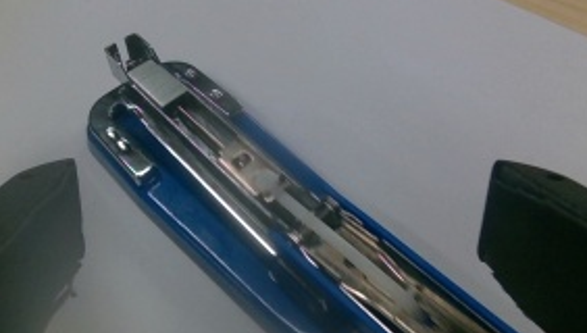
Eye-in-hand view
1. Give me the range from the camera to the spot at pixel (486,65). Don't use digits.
twenty-two centimetres
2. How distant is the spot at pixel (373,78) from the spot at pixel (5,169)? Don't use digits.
seventeen centimetres
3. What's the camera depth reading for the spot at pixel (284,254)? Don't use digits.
thirteen centimetres
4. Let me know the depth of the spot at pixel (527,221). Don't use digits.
nine centimetres
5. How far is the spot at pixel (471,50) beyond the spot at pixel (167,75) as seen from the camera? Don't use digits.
six centimetres
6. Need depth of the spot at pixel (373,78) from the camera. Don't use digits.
twenty-one centimetres
